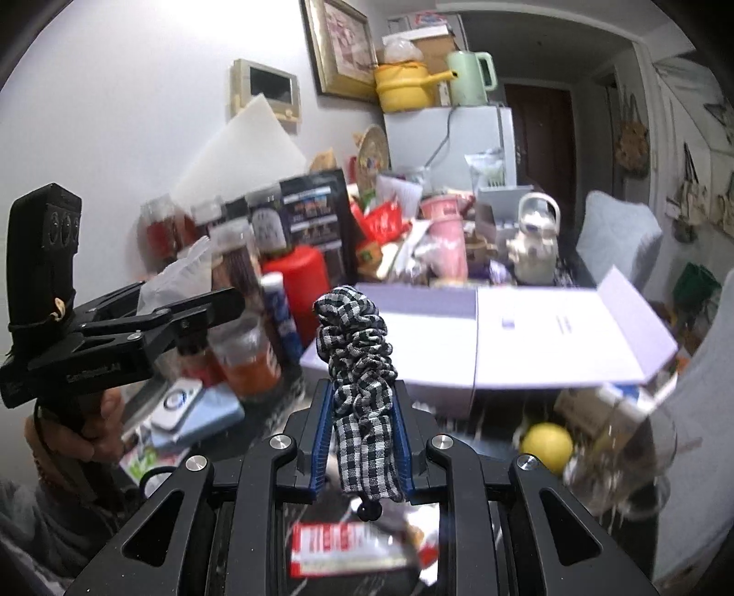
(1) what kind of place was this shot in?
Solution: a cluttered home dining area
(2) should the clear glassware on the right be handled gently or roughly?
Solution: gently
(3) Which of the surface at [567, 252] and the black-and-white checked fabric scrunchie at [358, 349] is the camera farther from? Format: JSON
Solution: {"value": "surface at [567, 252]"}
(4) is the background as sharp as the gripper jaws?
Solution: no, it's blurrier
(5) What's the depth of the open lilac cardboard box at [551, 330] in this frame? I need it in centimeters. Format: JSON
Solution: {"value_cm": 31.2}
